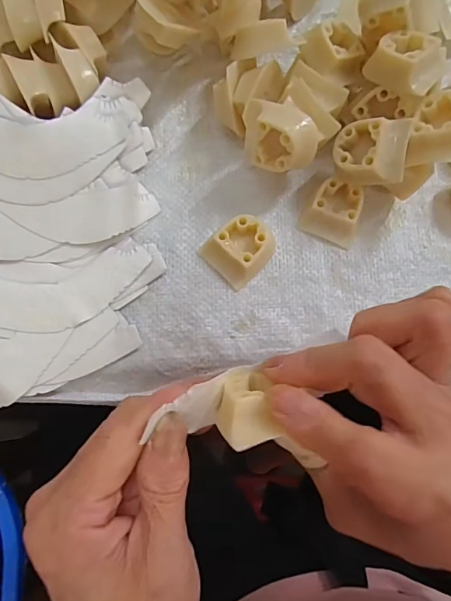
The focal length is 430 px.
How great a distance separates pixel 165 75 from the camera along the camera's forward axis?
1.028ft

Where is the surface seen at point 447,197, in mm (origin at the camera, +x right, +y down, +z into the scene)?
(154, -72, 307)

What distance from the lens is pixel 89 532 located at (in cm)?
14.7

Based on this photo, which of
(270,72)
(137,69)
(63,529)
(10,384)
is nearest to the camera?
(63,529)

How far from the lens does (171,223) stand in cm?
29.4

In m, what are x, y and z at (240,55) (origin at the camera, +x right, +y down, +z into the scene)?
(0.009, -0.158, 0.279)

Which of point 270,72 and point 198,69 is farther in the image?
point 198,69

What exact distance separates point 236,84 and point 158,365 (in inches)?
7.38

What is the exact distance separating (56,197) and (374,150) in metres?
0.195

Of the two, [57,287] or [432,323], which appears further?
[57,287]

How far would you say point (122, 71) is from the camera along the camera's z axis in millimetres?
312

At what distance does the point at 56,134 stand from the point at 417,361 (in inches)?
9.19

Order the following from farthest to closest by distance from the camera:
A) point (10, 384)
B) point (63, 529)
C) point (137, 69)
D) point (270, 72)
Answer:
point (137, 69), point (270, 72), point (10, 384), point (63, 529)

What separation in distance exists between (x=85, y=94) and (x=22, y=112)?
41 mm

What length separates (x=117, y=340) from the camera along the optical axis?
269mm

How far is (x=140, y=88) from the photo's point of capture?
28.5 cm

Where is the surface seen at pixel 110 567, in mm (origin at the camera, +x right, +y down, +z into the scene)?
(-40, 92, 148)

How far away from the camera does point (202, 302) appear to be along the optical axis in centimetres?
28.1

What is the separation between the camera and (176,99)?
308 millimetres

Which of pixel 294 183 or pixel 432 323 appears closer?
pixel 432 323

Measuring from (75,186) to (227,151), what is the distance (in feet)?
0.350

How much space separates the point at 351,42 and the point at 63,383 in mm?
284

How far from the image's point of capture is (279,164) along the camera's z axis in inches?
10.49
